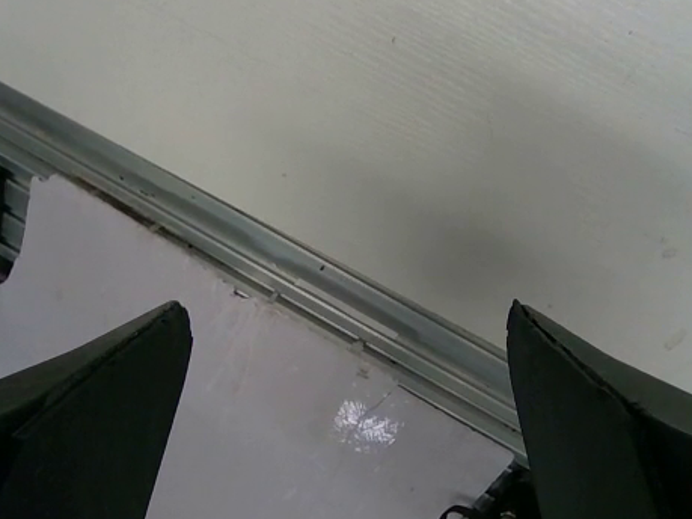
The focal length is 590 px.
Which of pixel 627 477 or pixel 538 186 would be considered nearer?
pixel 627 477

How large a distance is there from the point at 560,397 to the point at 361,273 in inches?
10.22

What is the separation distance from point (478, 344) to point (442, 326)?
0.024m

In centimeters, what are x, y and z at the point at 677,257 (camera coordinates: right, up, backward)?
(17.0, 0.1, -29.3)

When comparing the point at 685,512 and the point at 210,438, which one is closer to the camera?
the point at 685,512

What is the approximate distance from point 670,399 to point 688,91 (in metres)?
0.227

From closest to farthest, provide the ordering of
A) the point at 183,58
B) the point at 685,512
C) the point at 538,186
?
the point at 685,512
the point at 538,186
the point at 183,58

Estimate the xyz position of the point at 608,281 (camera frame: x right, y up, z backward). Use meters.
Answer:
(0.141, -0.012, -0.311)

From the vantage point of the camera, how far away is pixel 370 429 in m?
0.410

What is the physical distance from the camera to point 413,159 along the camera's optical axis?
319mm

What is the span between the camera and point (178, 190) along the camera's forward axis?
393 mm

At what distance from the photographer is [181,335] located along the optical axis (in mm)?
146

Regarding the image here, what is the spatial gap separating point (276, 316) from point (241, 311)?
2.6cm

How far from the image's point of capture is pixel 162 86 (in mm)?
353

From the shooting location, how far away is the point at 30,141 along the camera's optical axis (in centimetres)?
42.0

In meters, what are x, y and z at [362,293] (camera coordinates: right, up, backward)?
(0.011, -0.021, -0.376)

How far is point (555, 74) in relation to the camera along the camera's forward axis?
27.6cm

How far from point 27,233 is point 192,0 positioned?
228mm

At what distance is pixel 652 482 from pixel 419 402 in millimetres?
320

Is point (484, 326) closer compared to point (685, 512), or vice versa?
point (685, 512)

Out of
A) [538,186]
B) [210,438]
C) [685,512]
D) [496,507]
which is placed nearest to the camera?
[685,512]

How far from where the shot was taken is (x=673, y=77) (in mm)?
259

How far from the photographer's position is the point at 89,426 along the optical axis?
0.098 metres
